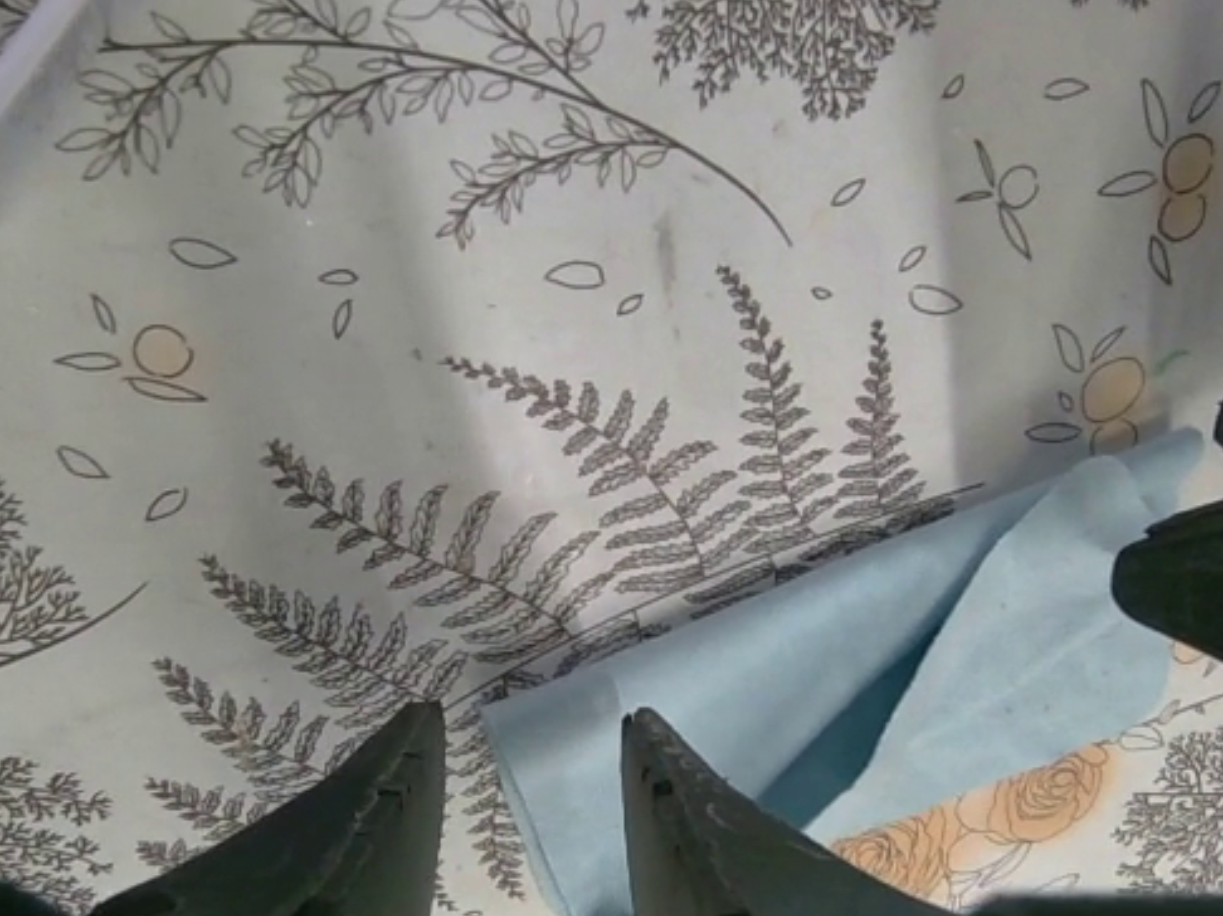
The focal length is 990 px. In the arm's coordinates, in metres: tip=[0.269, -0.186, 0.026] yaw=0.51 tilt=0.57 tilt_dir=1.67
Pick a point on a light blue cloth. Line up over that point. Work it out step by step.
Light blue cloth: at (927, 668)
Spot straight below the gripper: (507, 686)
Offset right in the image ≈ 0.074 m
Offset up in the image ≈ 0.000 m
Image right, in the arm's axes = (cos(yaw), sin(yaw)) = (cos(0.51), sin(0.51)) = (0.873, 0.488)
Image up, in the arm's axes = (-sin(yaw), cos(yaw)) = (-0.488, 0.873)
Move = offset right × image right + offset up × image up = 0.074 × (0.873, 0.488) + 0.000 × (-0.488, 0.873) = (0.065, 0.036) m
Target = tip + move = (0.269, -0.186) + (0.065, 0.036) = (0.334, -0.150) m
Distance to move = √(0.065² + 0.036²) = 0.074 m
Lined up before moving (within 0.02 m)? 0.074 ≥ 0.02, so no
